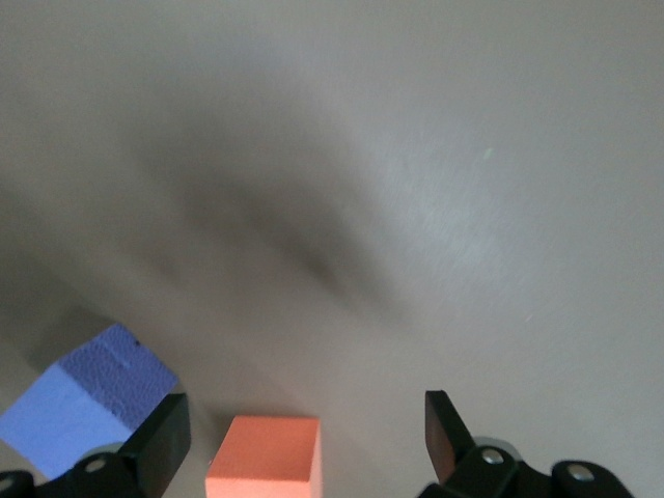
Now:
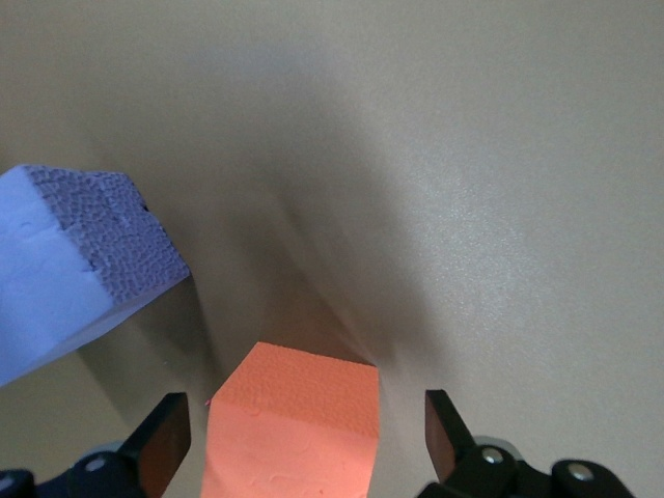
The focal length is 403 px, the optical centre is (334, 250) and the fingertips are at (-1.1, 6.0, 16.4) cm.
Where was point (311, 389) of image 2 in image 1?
[270, 451]
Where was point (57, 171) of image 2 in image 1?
[76, 353]
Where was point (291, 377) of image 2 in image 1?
[257, 443]
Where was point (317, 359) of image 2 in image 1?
[276, 422]
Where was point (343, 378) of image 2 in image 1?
[293, 435]
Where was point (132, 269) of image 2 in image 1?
[139, 401]
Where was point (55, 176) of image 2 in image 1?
[76, 358]
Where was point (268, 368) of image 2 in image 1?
[242, 440]
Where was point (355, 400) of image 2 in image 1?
[299, 452]
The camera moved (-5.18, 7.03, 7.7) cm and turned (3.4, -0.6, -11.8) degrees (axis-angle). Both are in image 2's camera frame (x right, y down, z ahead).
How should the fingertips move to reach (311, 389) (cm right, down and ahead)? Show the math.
Same point in image 1: (270, 451)
Lens distortion: small
With the camera's turn undone = (270, 451) rotated by (-3.4, 0.6, 11.8) degrees = (229, 463)
Shift in x = 229 − 311 = -82 px
Pixels from centre = 229 − 334 = -105 px
Depth = (focal length × move right − pixels from centre × move ahead) / shift = (403 × (-5.18) − (-105) × 7.7) / (-82) = (-2087.54 − (-808.5)) / (-82) = -1279.04 / (-82) = 15.6 cm
Right of the camera = (x − centre x) × depth / focal length = (311 − 334) × 15.6 / 403 = -0.9 cm
Down from the camera = (y − centre y) × depth / focal length = (389 − 250) × 15.6 / 403 = 5.4 cm
From the fingertips = (right, down, depth) − fingertips = (-0.9, 5.4, 15.6) − (-1.1, 6.0, 16.4) = (0.2, -0.6, -0.8) cm
Between the fingers? yes
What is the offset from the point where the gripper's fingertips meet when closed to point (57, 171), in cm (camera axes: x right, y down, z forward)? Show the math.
Same point in image 1: (76, 353)
Lens distortion: small
With the camera's turn undone = (76, 353) rotated by (-3.4, 0.6, 11.8) degrees = (60, 323)
Shift in y = 323 − 171 = 152 px
Pixels from centre = 323 − 250 = 73 px
Depth = (focal length × move down − pixels from centre × move ahead) / shift = (403 × 7.03 − 73 × 7.7) / 152 = (2833.09 − 562.1) / 152 = 2270.99 / 152 = 14.9 cm
Right of the camera ≈ -10.4 cm
Down from the camera ≈ -3.0 cm
From the fingertips = (right, down, depth) − fingertips = (-10.4, -3.0, 14.9) − (-1.1, 6.0, 16.4) = (-9.3, -9.0, -1.5) cm
Between the fingers? no
